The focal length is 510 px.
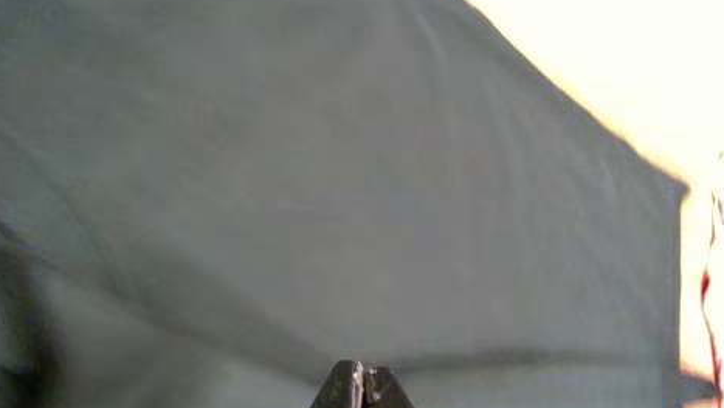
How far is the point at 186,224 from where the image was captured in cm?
18.4

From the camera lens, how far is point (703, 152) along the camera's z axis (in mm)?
609

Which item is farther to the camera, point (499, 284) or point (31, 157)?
point (499, 284)

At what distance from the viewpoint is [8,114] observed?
0.495 ft

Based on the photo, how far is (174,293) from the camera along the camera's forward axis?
0.18 m

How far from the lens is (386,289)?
0.25m

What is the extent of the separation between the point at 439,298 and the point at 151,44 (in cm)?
18.3

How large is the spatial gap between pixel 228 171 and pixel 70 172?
0.06 meters

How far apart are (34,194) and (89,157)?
20mm

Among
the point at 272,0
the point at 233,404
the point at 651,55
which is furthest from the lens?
the point at 651,55

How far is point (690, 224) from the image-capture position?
0.56 m

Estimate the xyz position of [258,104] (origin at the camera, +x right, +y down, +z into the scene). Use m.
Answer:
(-0.043, -0.041, 0.208)

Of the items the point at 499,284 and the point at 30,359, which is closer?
the point at 30,359

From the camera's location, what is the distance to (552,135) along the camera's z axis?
368 mm

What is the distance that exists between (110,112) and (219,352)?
3.69 inches

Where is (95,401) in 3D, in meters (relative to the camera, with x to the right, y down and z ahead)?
(-0.085, 0.063, 0.159)

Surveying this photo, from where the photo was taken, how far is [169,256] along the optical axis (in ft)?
0.58

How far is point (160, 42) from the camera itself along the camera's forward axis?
7.21 inches

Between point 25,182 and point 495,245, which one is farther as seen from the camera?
point 495,245

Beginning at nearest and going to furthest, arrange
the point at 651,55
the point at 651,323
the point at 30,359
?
the point at 30,359, the point at 651,323, the point at 651,55

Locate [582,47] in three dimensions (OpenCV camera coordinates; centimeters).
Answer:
(18.2, -12.9, 41.3)

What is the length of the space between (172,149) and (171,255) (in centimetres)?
3.8

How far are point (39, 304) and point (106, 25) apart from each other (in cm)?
9.4
